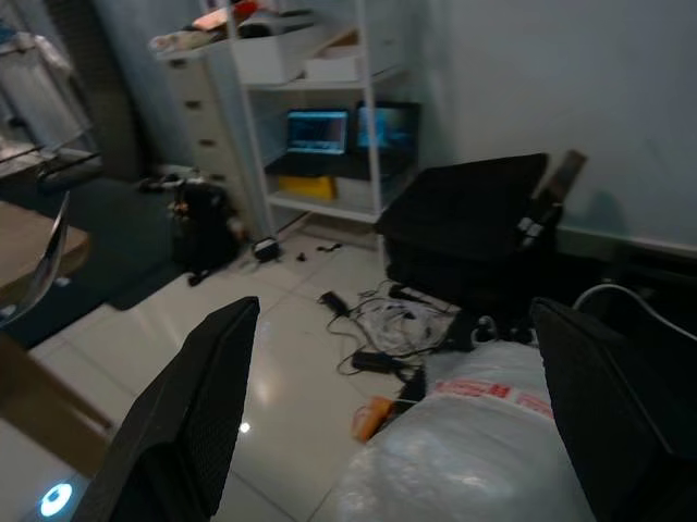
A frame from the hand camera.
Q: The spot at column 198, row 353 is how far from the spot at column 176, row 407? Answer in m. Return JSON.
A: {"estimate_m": 0.014}
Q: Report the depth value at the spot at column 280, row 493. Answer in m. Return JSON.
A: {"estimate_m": 0.974}
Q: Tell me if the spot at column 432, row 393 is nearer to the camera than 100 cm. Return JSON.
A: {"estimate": true}
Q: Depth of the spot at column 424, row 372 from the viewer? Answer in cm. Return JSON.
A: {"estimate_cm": 110.6}
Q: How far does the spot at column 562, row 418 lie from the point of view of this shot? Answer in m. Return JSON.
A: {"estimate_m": 0.095}
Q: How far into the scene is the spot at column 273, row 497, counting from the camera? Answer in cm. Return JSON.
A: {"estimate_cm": 96.7}
